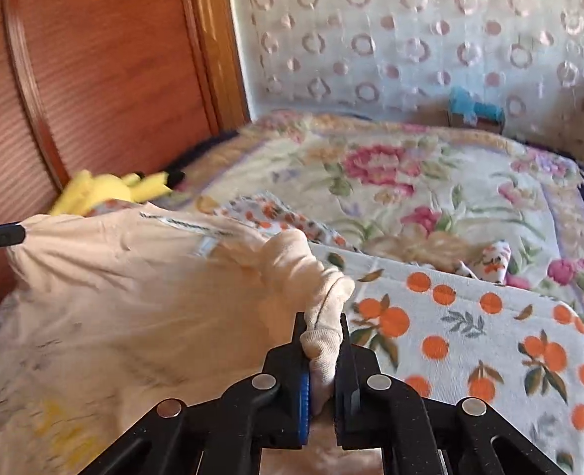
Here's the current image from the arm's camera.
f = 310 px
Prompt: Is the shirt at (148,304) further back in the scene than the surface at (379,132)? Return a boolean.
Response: False

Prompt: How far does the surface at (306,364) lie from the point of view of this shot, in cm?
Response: 8.9 centimeters.

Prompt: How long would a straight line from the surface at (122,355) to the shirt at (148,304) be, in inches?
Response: 1.8 inches.

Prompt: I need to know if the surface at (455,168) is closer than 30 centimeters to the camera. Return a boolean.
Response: False

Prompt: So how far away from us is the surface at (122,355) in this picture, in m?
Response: 0.184 meters.

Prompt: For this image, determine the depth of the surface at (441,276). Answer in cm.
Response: 22.7 centimeters.

